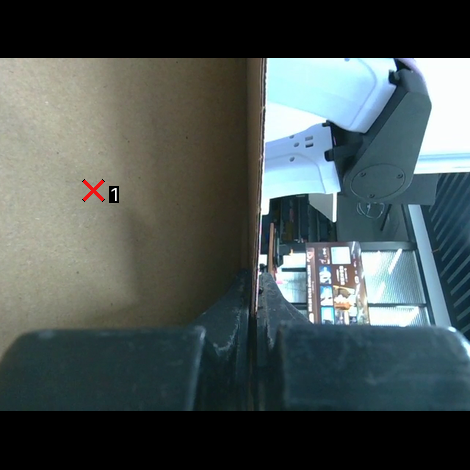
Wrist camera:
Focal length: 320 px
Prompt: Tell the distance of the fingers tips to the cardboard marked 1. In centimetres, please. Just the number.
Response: 7.6

